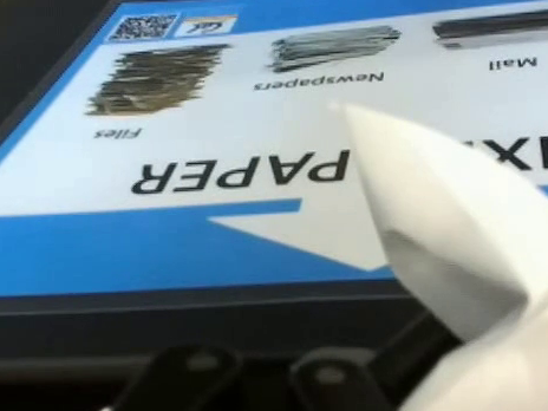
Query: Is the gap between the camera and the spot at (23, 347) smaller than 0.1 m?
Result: no
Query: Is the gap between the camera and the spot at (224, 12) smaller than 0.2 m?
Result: no
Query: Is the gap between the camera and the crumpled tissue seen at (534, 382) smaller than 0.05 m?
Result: no
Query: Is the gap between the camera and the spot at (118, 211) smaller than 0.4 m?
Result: yes
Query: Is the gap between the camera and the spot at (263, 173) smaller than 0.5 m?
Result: yes
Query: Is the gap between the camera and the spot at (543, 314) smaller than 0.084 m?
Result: no
